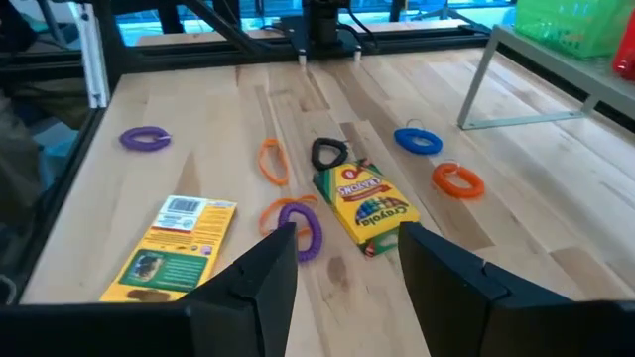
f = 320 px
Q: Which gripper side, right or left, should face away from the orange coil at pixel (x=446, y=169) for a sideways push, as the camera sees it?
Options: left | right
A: left
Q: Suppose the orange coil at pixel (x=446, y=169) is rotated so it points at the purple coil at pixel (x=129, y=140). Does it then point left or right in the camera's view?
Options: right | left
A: left
